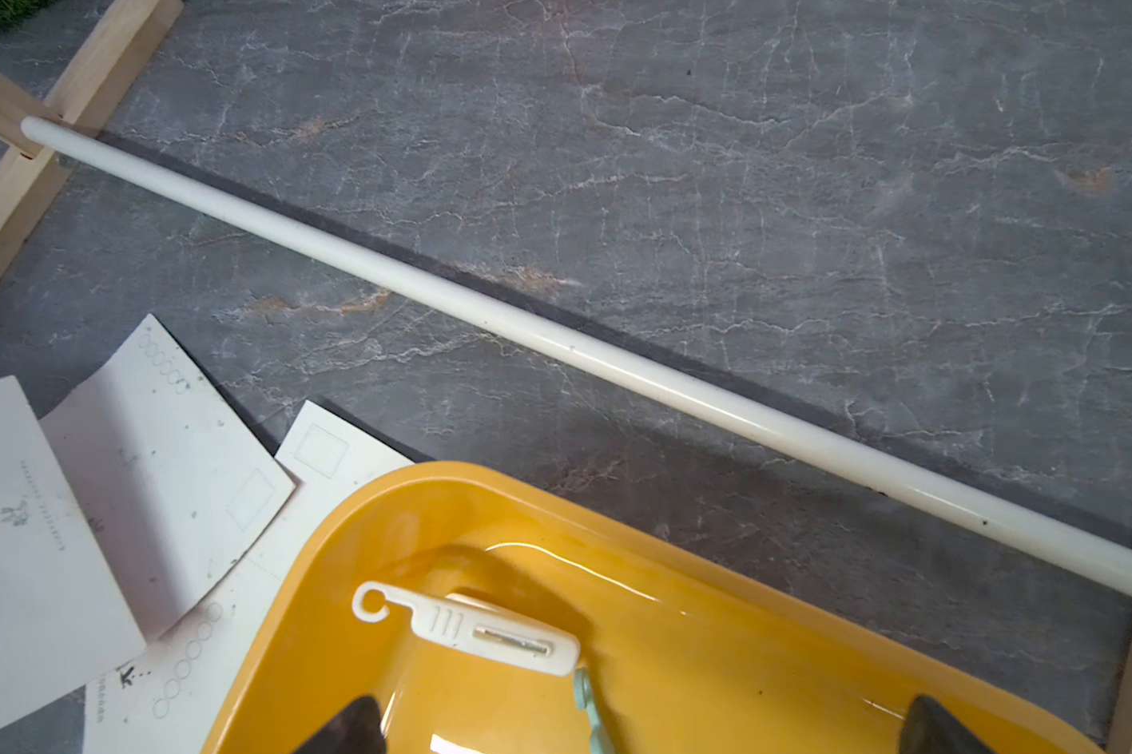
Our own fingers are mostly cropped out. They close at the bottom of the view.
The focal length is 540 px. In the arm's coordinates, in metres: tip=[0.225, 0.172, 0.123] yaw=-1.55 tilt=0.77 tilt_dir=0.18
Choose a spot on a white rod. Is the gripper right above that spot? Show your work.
White rod: at (1109, 564)
Where the gripper would land: (685, 667)
Gap right in the image ≈ 0.135 m
Gap up in the image ≈ 0.032 m
Image right, in the arm's axes = (cos(yaw), sin(yaw)) = (cos(-1.55), sin(-1.55)) = (0.021, -1.000)
Image up, in the arm's axes = (-sin(yaw), cos(yaw)) = (1.000, 0.021)
Move = gap right × image right + gap up × image up = 0.135 × (0.021, -1.000) + 0.032 × (1.000, 0.021) = (0.035, -0.134) m
Goal = tip + move = (0.225, 0.172) + (0.035, -0.134) = (0.260, 0.038) m
Length of the move = √(0.035² + (-0.134)²) = 0.138 m
Lined up (within 0.02 m)? 0.138 ≥ 0.02, so no
